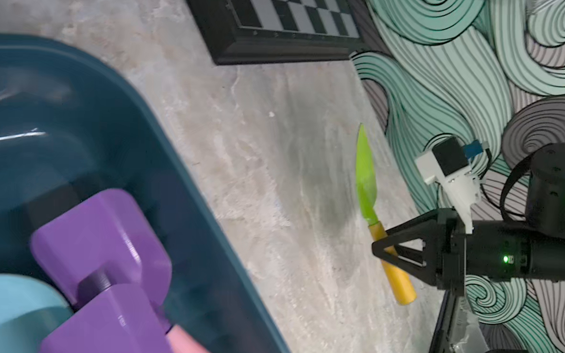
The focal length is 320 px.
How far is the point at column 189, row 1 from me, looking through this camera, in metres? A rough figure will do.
0.38
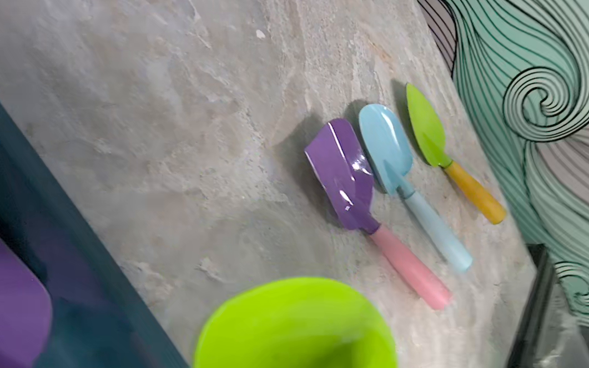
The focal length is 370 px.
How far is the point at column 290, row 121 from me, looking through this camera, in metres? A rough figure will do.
0.32
